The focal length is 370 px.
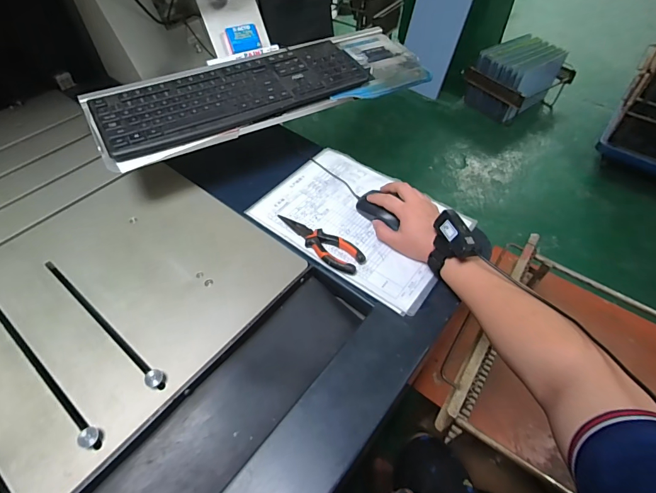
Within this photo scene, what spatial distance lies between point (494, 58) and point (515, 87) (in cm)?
21.2

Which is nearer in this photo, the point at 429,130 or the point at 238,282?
the point at 238,282

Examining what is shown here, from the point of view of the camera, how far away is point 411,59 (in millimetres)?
737

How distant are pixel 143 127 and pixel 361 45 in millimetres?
471

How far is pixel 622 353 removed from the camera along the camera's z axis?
2.704ft

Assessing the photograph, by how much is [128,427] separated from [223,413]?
9.9 centimetres

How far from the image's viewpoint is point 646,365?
0.80 metres

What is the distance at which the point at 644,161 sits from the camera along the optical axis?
1.80 m

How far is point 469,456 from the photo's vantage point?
94.7cm

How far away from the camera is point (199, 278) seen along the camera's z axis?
51.4 cm

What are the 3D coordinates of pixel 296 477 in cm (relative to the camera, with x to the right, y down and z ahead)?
(-3.3, 24.1, 38.2)

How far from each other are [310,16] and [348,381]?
253.7 cm

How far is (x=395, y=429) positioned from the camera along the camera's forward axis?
1.11m

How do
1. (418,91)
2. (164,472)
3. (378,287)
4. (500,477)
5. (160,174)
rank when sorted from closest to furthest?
1. (164,472)
2. (378,287)
3. (160,174)
4. (500,477)
5. (418,91)

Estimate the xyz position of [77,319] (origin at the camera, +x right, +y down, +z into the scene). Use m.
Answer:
(-0.320, 0.093, 0.468)

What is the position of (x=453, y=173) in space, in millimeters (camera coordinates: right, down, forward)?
(693, -405, 2020)

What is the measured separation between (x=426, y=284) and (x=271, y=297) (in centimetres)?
21.9

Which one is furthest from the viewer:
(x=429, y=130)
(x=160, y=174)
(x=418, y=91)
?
(x=418, y=91)

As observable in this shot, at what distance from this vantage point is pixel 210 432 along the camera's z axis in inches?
16.62

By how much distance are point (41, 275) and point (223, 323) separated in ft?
0.90

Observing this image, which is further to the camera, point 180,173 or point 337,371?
point 180,173

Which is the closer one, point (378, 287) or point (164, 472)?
point (164, 472)

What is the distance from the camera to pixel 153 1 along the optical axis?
2.627 ft
